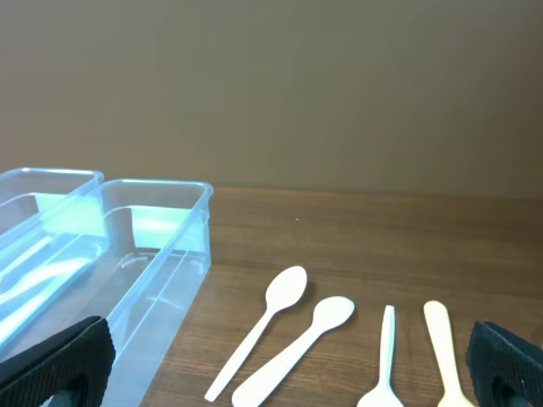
Which is at less depth: point x=523, y=115 or point x=35, y=153?
=> point x=523, y=115
Of the two, point x=37, y=72 and point x=216, y=323, which is closest to the camera?
=> point x=216, y=323
From where this photo was taken, how far away is point x=106, y=42 in mm?
=> 582
So which is further, point x=121, y=287 or point x=287, y=331?
=> point x=121, y=287
Taking depth into account, what's the distance between point x=121, y=287 and point x=216, y=323 in mm?
=> 125
